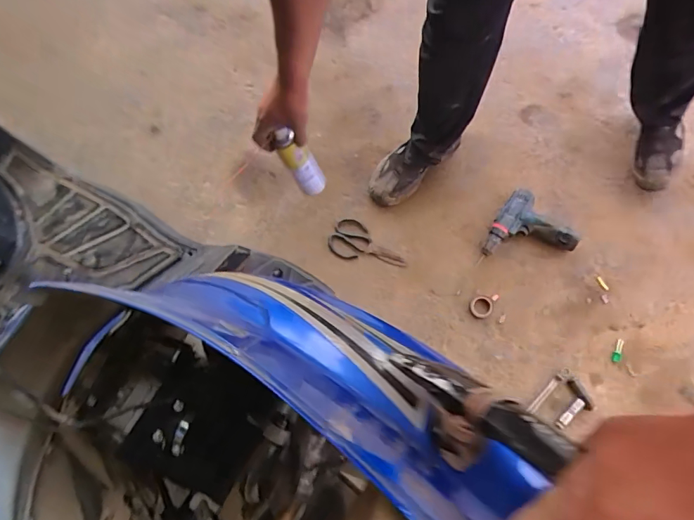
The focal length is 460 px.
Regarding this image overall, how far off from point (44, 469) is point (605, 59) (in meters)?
1.477

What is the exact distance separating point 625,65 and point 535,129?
0.951 ft

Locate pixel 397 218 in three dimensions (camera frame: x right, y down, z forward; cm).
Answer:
(13.2, -10.6, 117.1)

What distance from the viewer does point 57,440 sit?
25.99 inches

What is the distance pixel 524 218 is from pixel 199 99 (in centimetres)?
96.2

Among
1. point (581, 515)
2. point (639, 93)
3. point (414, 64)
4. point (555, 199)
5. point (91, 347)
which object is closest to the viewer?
point (581, 515)

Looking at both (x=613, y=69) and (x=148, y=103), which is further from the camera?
(x=148, y=103)

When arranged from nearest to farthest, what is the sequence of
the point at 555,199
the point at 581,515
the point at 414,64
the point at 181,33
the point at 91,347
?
the point at 581,515
the point at 91,347
the point at 555,199
the point at 414,64
the point at 181,33

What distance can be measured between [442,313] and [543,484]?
2.441ft

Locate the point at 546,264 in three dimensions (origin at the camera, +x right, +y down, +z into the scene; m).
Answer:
(0.486, 0.011, 1.092)

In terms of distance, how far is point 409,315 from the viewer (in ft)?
3.582

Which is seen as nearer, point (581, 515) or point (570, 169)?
point (581, 515)

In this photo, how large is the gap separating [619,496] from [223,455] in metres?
0.634

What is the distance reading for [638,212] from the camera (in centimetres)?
108.7

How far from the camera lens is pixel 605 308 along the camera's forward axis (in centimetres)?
104.8

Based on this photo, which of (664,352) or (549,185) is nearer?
(664,352)

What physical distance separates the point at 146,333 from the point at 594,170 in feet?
3.570

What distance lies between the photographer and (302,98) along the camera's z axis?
732 mm

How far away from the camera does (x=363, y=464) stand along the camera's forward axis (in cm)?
31.3

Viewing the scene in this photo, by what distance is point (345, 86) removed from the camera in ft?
4.172

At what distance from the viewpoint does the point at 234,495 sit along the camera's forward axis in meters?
0.631

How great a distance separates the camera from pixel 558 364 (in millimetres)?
1024

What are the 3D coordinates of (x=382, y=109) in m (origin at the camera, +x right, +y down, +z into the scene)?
(0.099, -0.416, 1.257)
